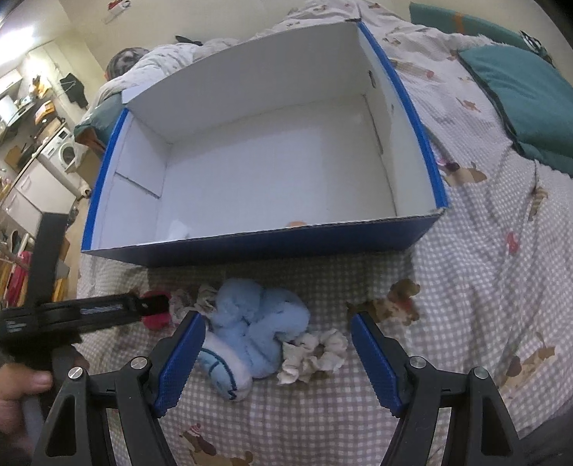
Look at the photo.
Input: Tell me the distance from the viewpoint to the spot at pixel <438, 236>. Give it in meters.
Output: Maybe 0.208 meters.
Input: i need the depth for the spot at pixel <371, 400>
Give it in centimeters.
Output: Maybe 13.1 centimeters.
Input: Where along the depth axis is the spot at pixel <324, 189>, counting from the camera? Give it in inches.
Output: That's 10.3 inches.
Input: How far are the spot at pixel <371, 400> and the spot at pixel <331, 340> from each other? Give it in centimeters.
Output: The distance is about 5.9 centimeters.
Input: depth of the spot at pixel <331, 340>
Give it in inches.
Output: 6.7 inches or so.
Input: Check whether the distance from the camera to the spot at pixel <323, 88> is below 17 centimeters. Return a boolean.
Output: false
